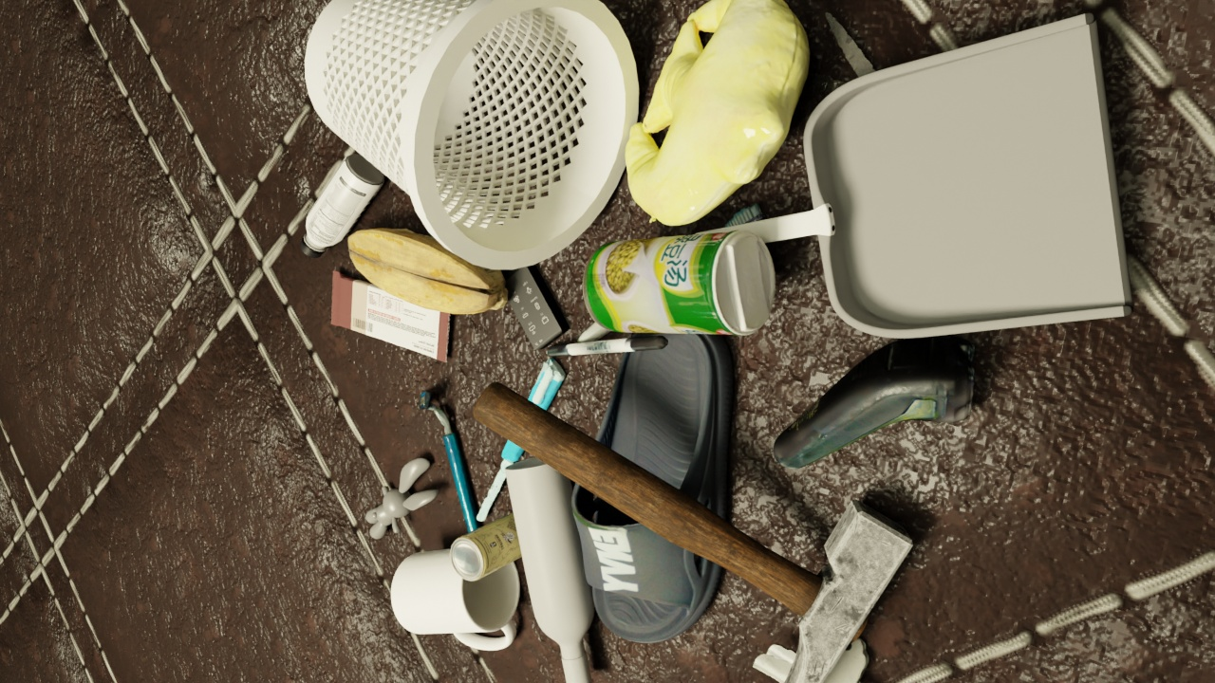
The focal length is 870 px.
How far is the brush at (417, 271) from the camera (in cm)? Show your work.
Edge pixels: (348, 238), (503, 306)
True size across the view ~ 14.9 cm
Apparent size = sqrt((503 - 348)**2 + (306 - 238)**2) = 169 px
Depth = focal length * true size / apparent size = 870 * 14.9 / 169 = 76.7 cm
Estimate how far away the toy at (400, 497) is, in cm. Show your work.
Edge pixels: (365, 521), (430, 464)
True size across the view ~ 8.4 cm
Apparent size = sqrt((430 - 365)**2 + (521 - 464)**2) = 86 px
Depth = focal length * true size / apparent size = 870 * 8.4 / 86 = 85.0 cm
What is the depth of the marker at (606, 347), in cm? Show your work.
Edge pixels: (546, 352), (667, 340)
True size across the view ~ 9.3 cm
Apparent size = sqrt((667 - 546)**2 + (352 - 340)**2) = 122 px
Depth = focal length * true size / apparent size = 870 * 9.3 / 122 = 66.3 cm
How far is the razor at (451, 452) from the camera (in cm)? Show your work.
Edge pixels: (426, 390), (479, 526)
True size across the view ~ 13.5 cm
Apparent size = sqrt((479 - 426)**2 + (526 - 390)**2) = 146 px
Depth = focal length * true size / apparent size = 870 * 13.5 / 146 = 80.4 cm
